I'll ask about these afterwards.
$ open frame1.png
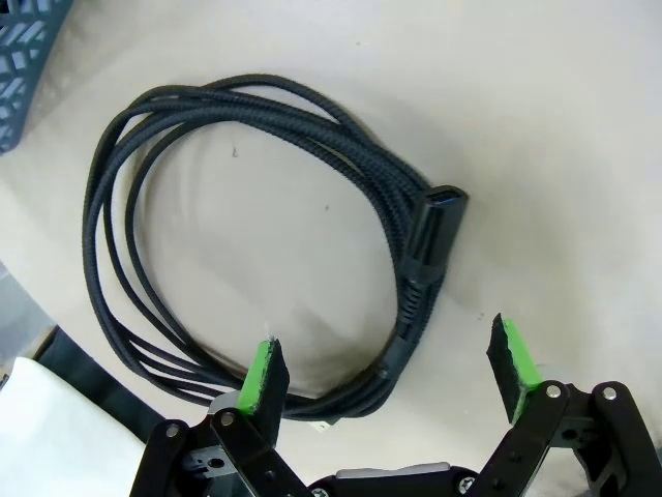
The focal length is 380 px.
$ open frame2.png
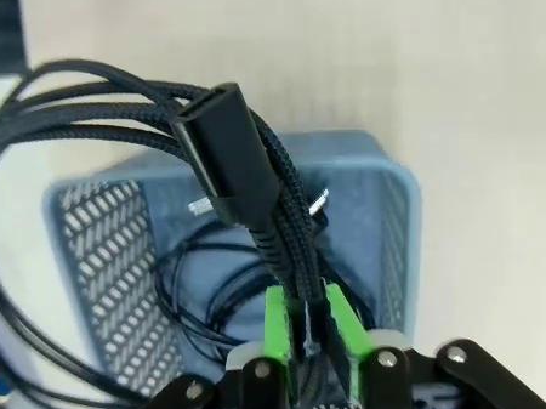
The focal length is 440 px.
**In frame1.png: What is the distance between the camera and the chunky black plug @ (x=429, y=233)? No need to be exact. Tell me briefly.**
Looks like 112 mm.

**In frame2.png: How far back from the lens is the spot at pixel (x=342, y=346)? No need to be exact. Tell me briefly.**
122 mm or so.

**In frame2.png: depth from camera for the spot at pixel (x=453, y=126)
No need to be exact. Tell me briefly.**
318 mm.

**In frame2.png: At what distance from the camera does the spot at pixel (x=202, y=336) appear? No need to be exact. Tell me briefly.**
Roughly 397 mm.

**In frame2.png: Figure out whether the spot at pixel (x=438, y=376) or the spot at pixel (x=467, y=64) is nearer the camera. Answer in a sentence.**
That's the spot at pixel (x=438, y=376).

